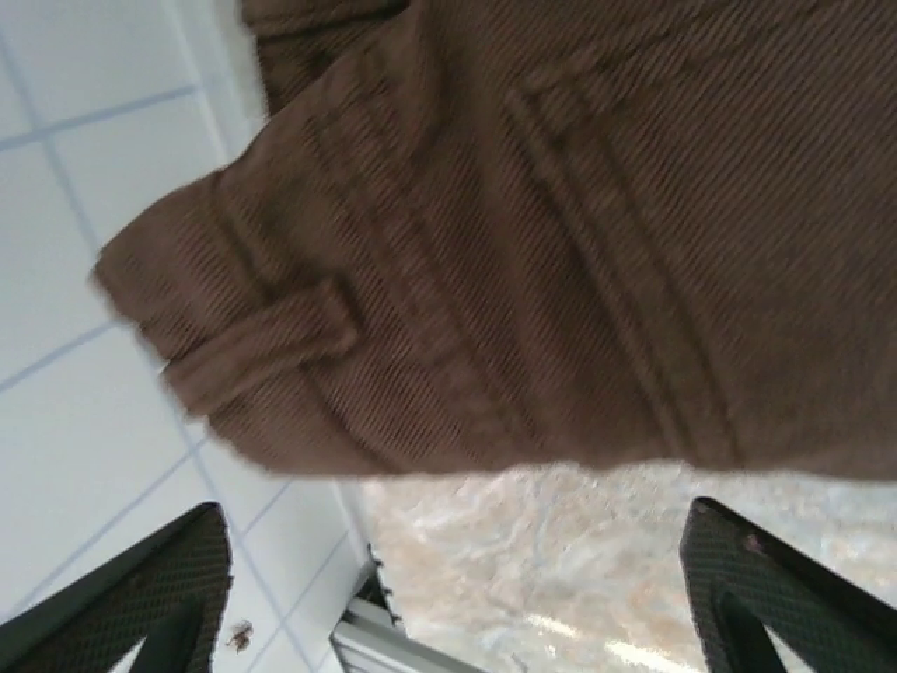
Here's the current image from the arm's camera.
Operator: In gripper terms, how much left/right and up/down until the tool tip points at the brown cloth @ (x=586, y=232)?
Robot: Right 2.0 centimetres; up 4.9 centimetres
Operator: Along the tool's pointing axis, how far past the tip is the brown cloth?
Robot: 1.4 centimetres
